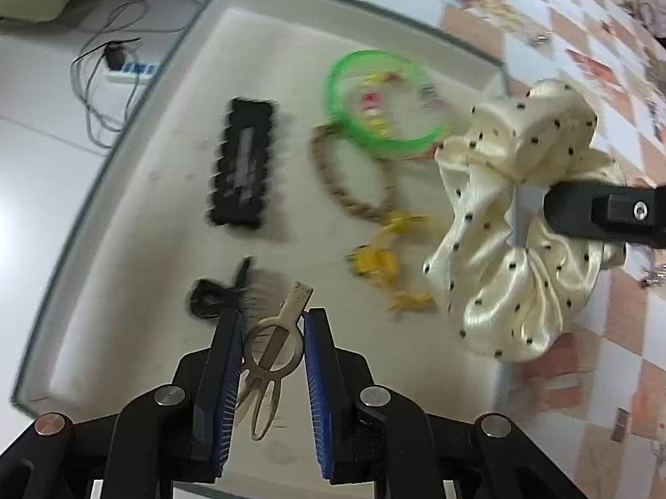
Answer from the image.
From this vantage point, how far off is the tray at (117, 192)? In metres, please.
Depth: 0.192 metres.

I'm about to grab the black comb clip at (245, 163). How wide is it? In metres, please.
Looks like 0.029 metres.

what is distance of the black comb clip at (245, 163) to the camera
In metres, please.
I'd estimate 0.206 metres.

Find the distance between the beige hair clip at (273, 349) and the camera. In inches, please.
That's 5.1 inches.

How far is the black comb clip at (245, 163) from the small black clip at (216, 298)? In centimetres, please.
The distance is about 7.4 centimetres.

